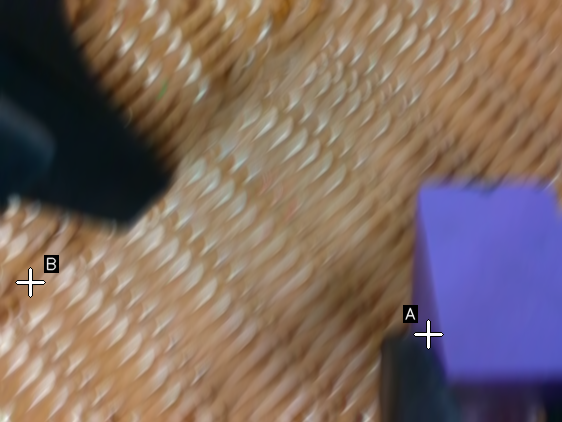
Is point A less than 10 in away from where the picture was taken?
Yep.
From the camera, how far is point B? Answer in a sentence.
Its depth is about 6 in.
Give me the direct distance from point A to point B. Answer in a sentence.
I get 5 in.
